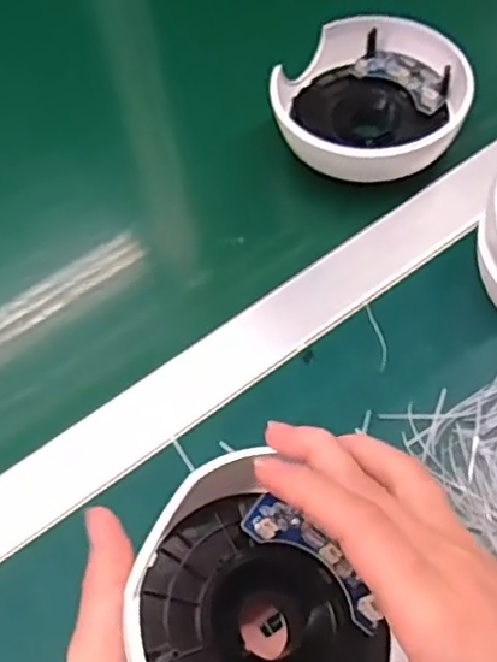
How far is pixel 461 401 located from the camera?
39.1 centimetres

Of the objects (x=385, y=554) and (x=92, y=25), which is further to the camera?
(x=92, y=25)

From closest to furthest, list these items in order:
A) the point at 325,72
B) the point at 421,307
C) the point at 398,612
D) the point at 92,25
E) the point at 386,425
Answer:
the point at 398,612
the point at 386,425
the point at 421,307
the point at 325,72
the point at 92,25

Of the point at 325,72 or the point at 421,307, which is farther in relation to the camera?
the point at 325,72

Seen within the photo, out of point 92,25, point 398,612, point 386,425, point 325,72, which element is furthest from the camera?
point 92,25

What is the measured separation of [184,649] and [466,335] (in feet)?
0.81

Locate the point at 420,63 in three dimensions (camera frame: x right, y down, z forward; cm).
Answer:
(11.0, -16.5, 50.4)

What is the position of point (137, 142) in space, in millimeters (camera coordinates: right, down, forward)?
(-132, -220, 961)

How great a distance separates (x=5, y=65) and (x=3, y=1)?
0.222ft

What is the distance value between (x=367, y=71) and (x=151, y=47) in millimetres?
402

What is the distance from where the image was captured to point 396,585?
20.5cm

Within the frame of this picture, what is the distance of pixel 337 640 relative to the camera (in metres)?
0.26

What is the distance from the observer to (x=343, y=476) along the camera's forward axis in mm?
244

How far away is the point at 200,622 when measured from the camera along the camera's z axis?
24.6cm

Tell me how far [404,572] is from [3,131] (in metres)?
0.90

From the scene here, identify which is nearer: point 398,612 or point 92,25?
point 398,612

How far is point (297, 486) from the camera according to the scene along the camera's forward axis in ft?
0.73

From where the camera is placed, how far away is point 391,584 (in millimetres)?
206

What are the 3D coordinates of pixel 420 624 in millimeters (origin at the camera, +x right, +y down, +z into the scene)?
(49, 84, 201)

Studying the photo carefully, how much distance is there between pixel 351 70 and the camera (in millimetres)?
511

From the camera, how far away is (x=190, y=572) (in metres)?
0.26

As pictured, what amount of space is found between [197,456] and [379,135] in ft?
0.82

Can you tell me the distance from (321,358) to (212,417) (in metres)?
0.07
